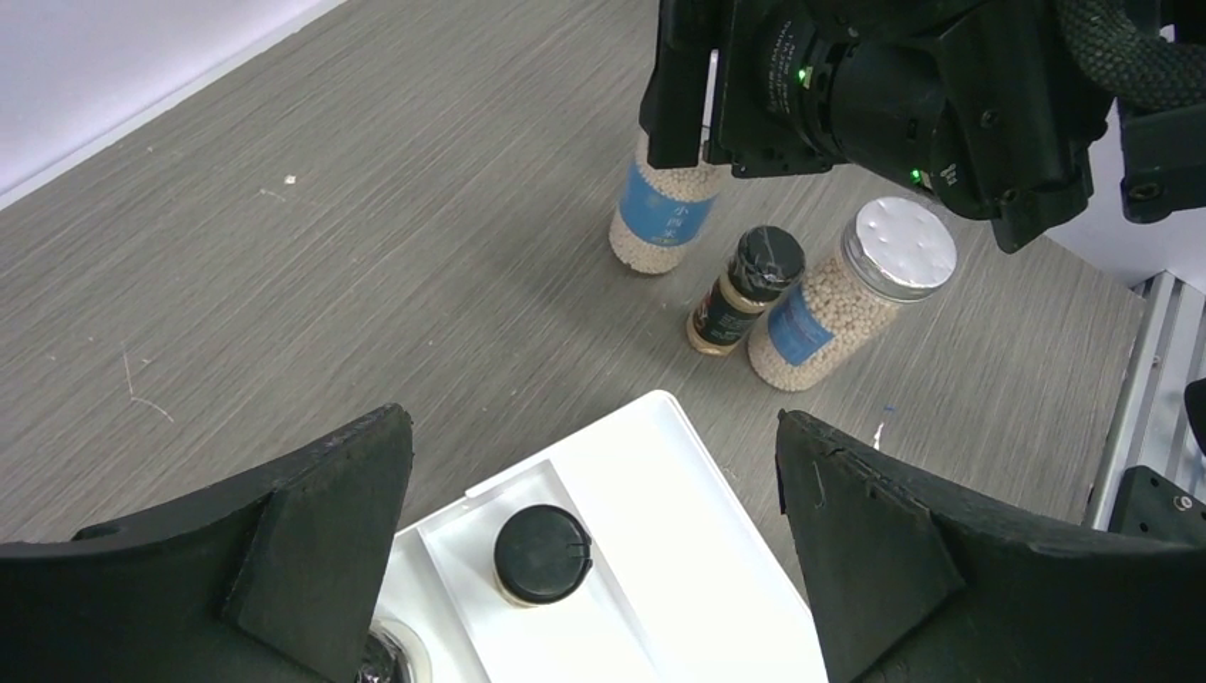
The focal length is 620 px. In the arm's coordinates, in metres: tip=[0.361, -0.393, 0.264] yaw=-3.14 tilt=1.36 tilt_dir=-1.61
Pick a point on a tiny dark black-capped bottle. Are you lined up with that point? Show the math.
Tiny dark black-capped bottle: at (764, 271)
Going straight down, the gripper lands at: (547, 528)
Offset right in the picture ≈ 0.115 m
Offset up in the picture ≈ 0.144 m
Picture right, in the arm's axes = (cos(yaw), sin(yaw)) = (cos(-3.14), sin(-3.14)) = (-1.000, -0.002)
Picture up, in the arm's axes = (-sin(yaw), cos(yaw)) = (0.002, -1.000)
Move = offset right × picture right + offset up × picture up = 0.115 × (-1.000, -0.002) + 0.144 × (0.002, -1.000) = (-0.115, -0.144) m
Goal = tip + move = (0.361, -0.393) + (-0.115, -0.144) = (0.246, -0.537) m
Distance to move = √((-0.115)² + (-0.144)²) = 0.184 m
Lined up (within 0.02 m)? 0.184 ≥ 0.02, so no
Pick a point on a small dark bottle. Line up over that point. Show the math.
Small dark bottle: at (542, 547)
Going straight down, the gripper lands at: (547, 528)
Offset right in the picture ≈ -0.002 m
Offset up in the picture ≈ -0.007 m
Picture right, in the arm's axes = (cos(yaw), sin(yaw)) = (cos(-3.14), sin(-3.14)) = (-1.000, -0.002)
Picture up, in the arm's axes = (-sin(yaw), cos(yaw)) = (0.002, -1.000)
Move = offset right × picture right + offset up × picture up = -0.002 × (-1.000, -0.002) + (-0.007) × (0.002, -1.000) = (0.002, 0.007) m
Goal = tip + move = (0.361, -0.393) + (0.002, 0.007) = (0.363, -0.386) m
Distance to move = √(0.002² + 0.007²) = 0.007 m
Lined up before moving (within 0.02 m)? 0.007 < 0.02, so yes
